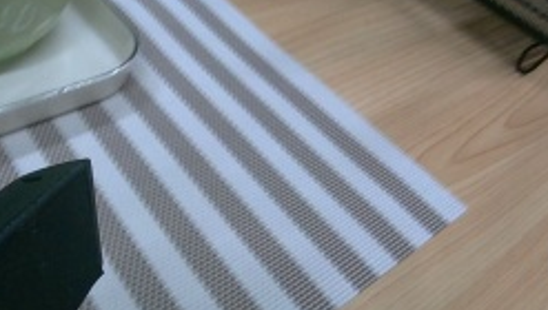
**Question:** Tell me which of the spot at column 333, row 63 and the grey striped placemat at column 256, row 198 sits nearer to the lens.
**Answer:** The grey striped placemat at column 256, row 198

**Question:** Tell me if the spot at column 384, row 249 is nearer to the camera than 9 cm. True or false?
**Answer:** False

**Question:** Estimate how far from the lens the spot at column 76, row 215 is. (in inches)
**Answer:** 3.3 in

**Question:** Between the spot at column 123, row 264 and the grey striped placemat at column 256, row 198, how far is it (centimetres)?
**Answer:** 5.9 cm

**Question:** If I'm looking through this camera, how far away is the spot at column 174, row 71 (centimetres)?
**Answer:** 25.1 cm

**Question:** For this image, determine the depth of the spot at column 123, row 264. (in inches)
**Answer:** 6.9 in

